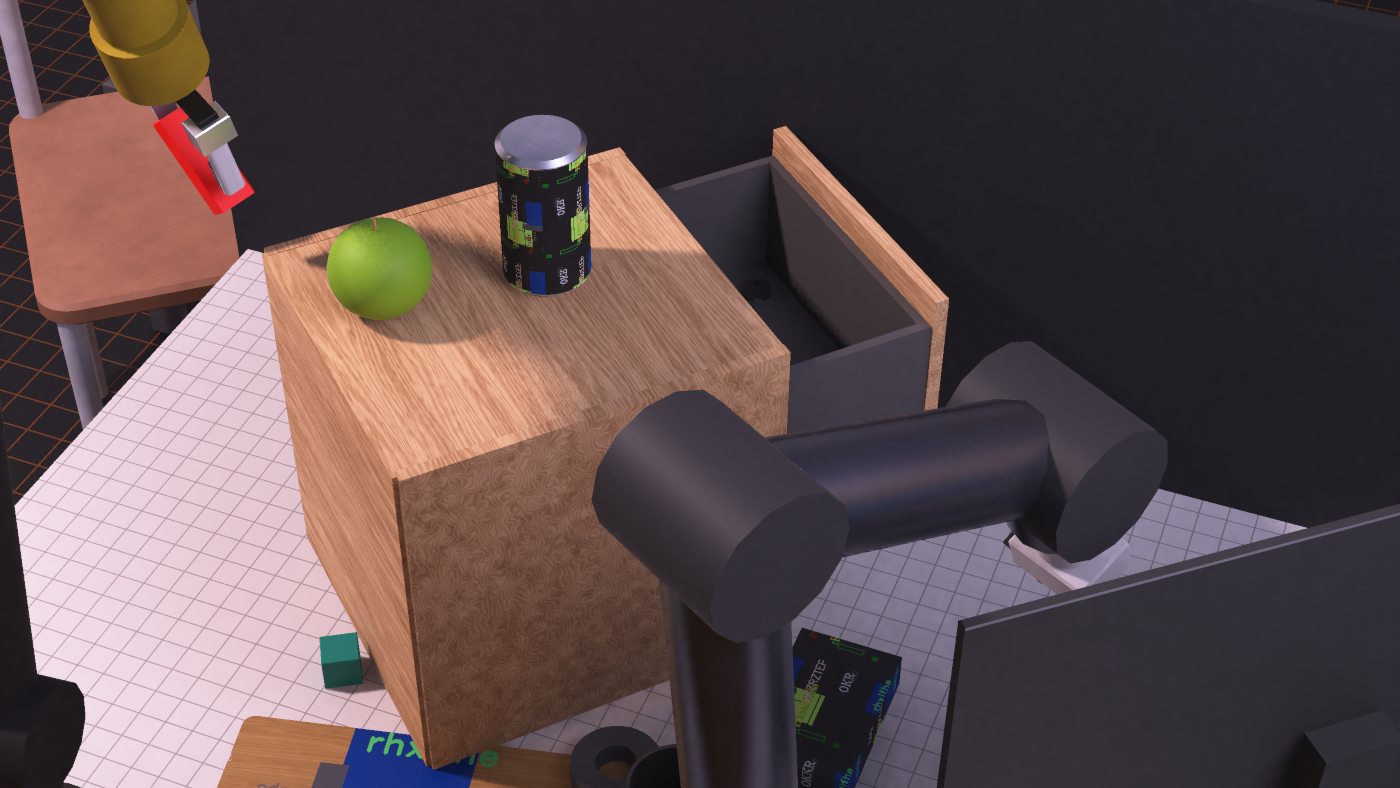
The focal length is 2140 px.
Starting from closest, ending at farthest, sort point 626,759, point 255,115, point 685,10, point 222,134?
point 222,134
point 626,759
point 685,10
point 255,115

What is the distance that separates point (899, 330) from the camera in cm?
161.6

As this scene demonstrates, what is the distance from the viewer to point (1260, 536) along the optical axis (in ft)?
6.013

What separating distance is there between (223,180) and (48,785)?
444 millimetres

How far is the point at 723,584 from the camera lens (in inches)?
42.33

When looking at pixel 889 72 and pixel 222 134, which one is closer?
pixel 222 134

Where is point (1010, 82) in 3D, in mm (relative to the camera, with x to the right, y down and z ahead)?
(243, -244, 1673)

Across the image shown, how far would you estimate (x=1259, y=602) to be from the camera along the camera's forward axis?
1.208 meters

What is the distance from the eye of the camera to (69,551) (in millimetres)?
1808

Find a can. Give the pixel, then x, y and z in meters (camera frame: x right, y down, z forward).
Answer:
(544,204), at (-0.111, -0.135, 1.522)

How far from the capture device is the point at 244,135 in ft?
6.643

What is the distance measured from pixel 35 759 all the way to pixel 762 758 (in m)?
0.523

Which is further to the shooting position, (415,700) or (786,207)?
(786,207)

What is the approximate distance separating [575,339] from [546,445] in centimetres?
10.3

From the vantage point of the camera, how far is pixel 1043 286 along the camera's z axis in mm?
1785

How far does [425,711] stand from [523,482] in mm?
219

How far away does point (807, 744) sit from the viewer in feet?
5.301

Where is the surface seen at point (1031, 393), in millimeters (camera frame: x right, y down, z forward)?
(194, 0, 1250)
